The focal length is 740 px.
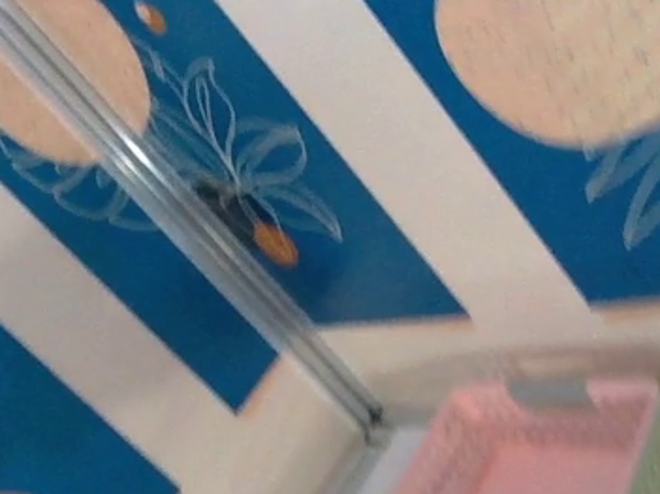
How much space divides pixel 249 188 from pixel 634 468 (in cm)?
43.6

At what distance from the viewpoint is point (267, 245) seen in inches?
32.87

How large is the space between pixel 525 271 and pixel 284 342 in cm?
37.3

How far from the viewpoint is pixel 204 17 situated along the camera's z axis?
0.618 m

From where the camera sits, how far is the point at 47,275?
29.97 inches

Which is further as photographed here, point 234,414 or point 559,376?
point 234,414

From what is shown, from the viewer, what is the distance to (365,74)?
0.570 m

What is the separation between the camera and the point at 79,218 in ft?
2.601

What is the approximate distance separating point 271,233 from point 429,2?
36.9 cm

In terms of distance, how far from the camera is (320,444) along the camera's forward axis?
942 millimetres

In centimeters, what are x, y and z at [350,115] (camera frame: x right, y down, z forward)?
(1.5, -10.6, 61.1)

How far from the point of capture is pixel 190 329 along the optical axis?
2.807 ft

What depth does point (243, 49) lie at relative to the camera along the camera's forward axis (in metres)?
0.622

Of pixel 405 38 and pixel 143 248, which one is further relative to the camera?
pixel 143 248

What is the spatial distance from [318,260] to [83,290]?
25.9 cm

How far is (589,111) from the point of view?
0.495m

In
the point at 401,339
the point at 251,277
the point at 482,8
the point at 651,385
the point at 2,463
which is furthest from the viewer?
the point at 251,277

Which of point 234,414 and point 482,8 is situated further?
point 234,414

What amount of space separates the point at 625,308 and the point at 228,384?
45.6 cm

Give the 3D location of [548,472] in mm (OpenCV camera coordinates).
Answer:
(193, 203, 682)

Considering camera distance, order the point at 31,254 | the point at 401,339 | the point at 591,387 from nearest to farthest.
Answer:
1. the point at 591,387
2. the point at 31,254
3. the point at 401,339

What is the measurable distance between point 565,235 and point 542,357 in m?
0.170

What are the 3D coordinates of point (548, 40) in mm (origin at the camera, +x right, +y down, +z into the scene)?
(129, -124, 474)
